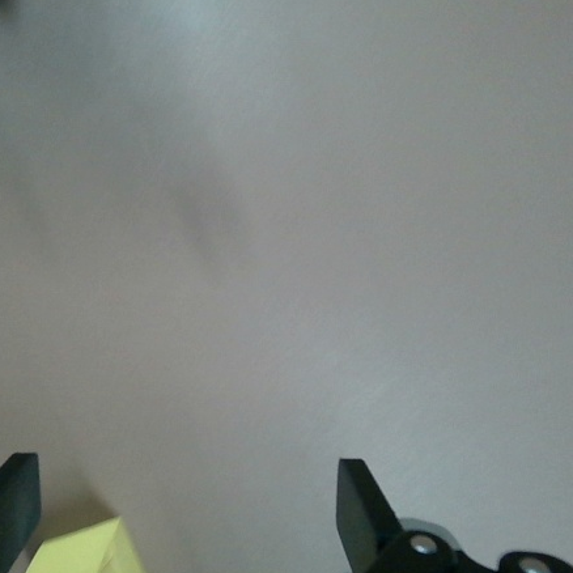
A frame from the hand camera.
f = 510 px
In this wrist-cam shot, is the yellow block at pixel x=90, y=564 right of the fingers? No
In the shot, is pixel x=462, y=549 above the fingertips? No
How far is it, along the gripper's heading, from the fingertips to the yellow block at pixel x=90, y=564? Around 0.124 m
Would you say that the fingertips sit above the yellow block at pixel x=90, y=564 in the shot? Yes
